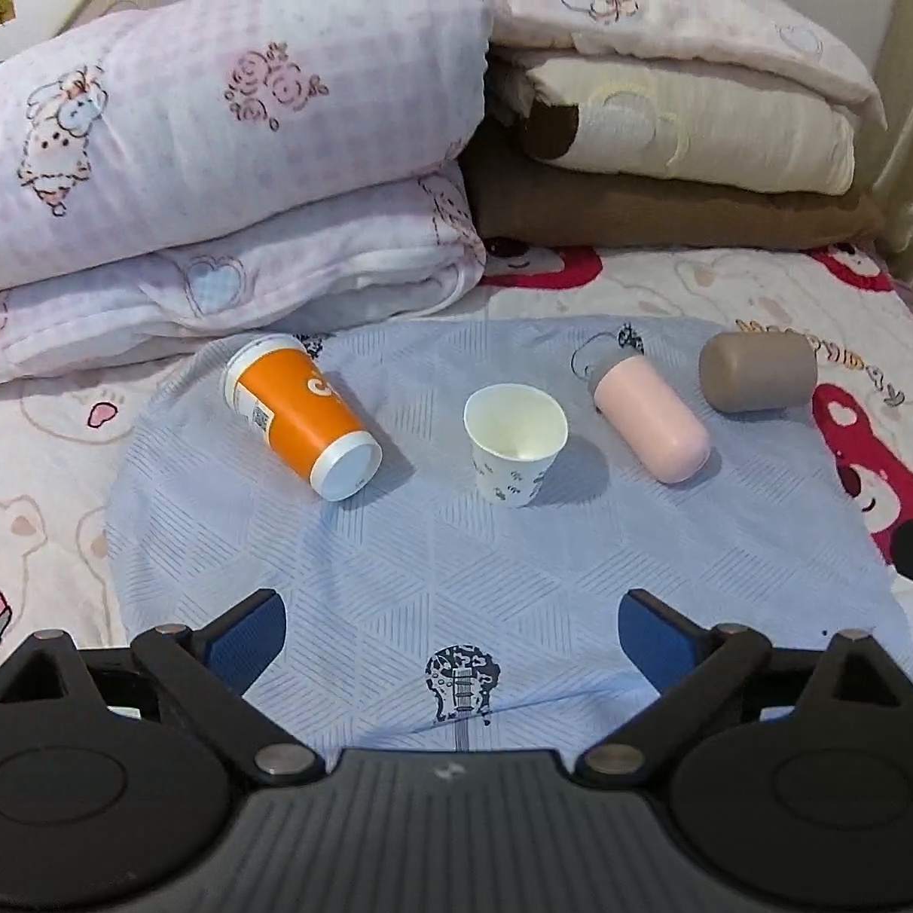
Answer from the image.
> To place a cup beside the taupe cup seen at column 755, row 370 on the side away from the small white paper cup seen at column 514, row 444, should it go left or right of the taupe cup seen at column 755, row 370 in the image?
right
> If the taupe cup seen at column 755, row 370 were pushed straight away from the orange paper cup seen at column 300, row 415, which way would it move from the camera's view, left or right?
right
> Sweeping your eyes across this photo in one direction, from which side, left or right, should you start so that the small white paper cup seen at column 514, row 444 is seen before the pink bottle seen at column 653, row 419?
left
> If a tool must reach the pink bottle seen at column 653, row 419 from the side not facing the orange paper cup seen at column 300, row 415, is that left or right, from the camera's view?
right
